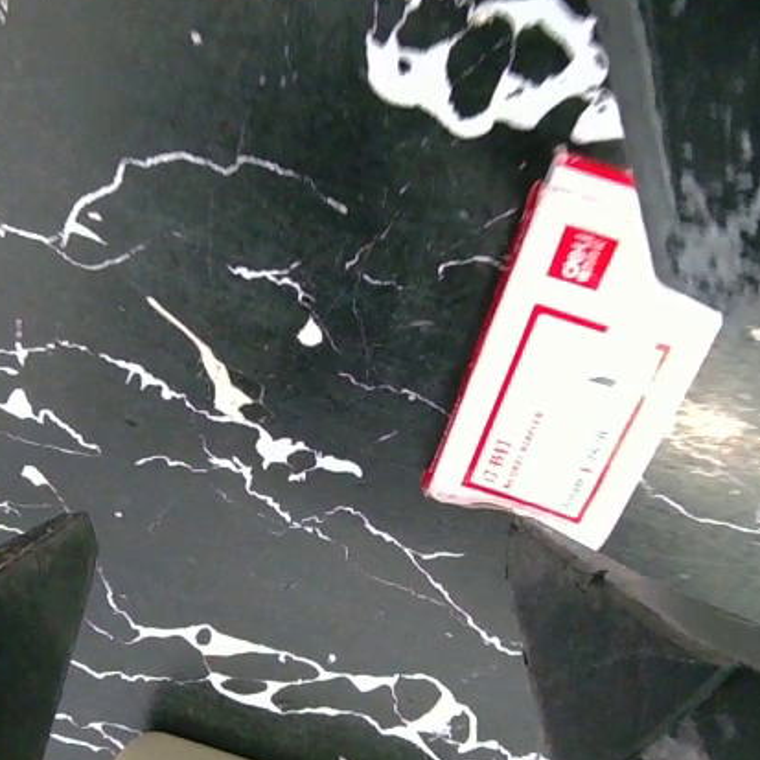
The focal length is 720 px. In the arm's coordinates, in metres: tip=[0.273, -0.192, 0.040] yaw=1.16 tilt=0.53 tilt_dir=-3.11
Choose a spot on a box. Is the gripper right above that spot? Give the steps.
Box: pixel (589, 354)
Where the gripper would land: (325, 471)
Error right in the image ≈ 0.054 m
Error up in the image ≈ 0.038 m
Image right, in the arm's axes = (cos(yaw), sin(yaw)) = (cos(1.16), sin(1.16)) = (0.399, 0.917)
Image up, in the arm's axes = (-sin(yaw), cos(yaw)) = (-0.917, 0.399)
Move = error right * image right + error up * image up = 0.054 * (0.399, 0.917) + 0.038 * (-0.917, 0.399) = (-0.013, 0.065) m
Target = tip + move = (0.273, -0.192) + (-0.013, 0.065) = (0.260, -0.127) m
Length of the move = sqrt((-0.013)^2 + 0.065^2) = 0.066 m
Lined up (within 0.02 m)? 0.066 >= 0.02, so no
